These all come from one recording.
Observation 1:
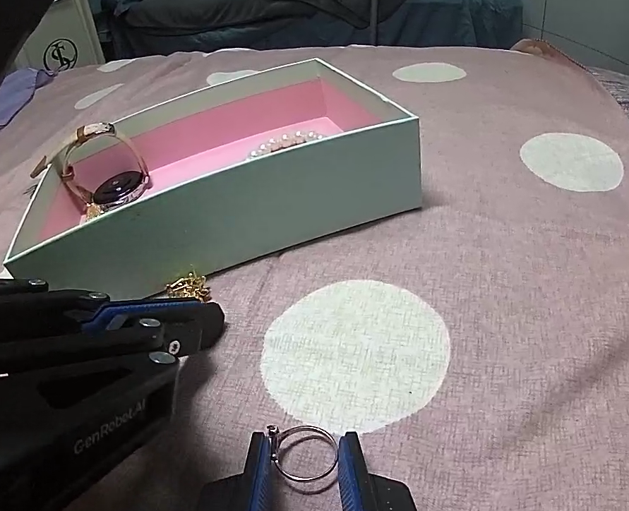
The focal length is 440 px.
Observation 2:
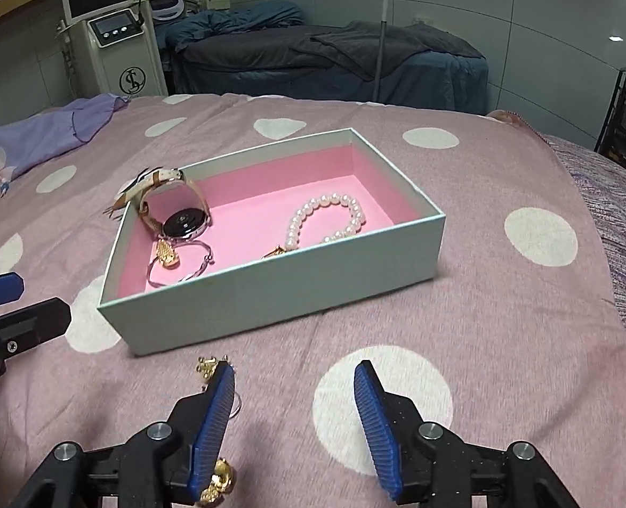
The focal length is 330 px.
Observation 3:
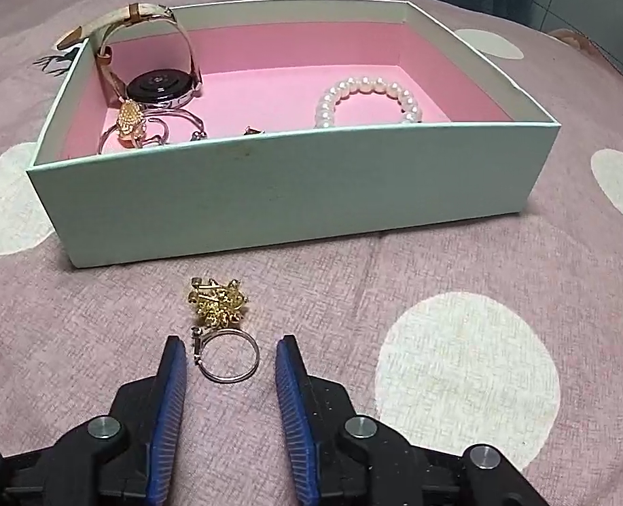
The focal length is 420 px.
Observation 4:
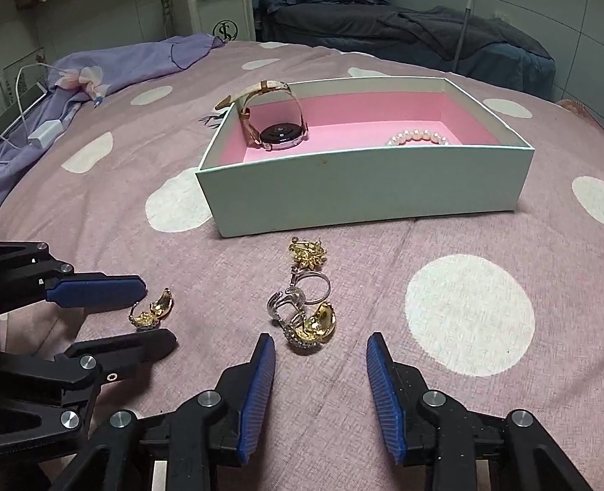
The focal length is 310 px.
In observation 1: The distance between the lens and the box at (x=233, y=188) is 180 mm.
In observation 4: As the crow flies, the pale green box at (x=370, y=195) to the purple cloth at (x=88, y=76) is 633 mm.
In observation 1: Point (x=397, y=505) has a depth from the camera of 80 mm.
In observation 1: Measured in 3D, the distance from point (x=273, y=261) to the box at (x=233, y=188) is 42 mm.
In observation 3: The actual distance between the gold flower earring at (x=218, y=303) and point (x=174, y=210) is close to 34 mm.
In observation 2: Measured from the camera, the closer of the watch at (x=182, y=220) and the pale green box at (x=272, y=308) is the pale green box.
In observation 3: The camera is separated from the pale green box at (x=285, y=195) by 138 mm.
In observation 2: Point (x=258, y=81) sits 1078 mm from the camera.
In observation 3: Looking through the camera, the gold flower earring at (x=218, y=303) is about 132 mm away.
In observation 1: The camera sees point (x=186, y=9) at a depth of 1230 mm.
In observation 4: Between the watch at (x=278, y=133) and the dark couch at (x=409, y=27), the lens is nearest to the watch.
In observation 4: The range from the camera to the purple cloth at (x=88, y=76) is 434 mm.
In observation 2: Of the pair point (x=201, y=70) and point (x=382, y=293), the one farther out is point (x=201, y=70).
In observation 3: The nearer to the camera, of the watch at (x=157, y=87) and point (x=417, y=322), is point (x=417, y=322).
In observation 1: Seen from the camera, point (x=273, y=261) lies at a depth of 203 mm.
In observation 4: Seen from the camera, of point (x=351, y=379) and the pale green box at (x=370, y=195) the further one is the pale green box at (x=370, y=195).
